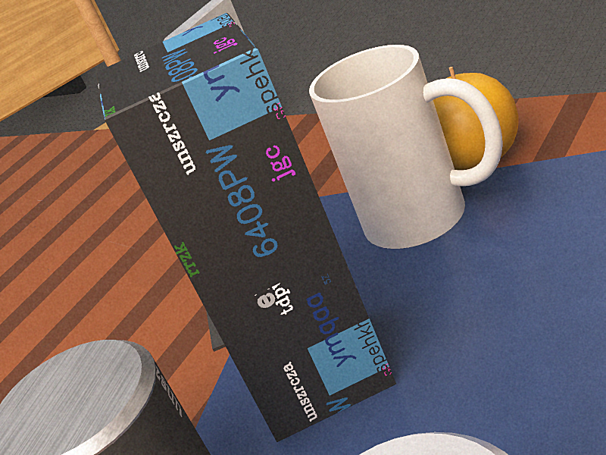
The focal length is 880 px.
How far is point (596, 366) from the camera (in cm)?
41.0
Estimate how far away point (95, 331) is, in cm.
59.5
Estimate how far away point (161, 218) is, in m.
0.37
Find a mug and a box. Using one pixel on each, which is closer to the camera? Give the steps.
Mug: at (398, 143), depth ≈ 50.7 cm
Box: at (245, 221), depth ≈ 38.5 cm
Depths: 38.5 < 50.7
Answer: box
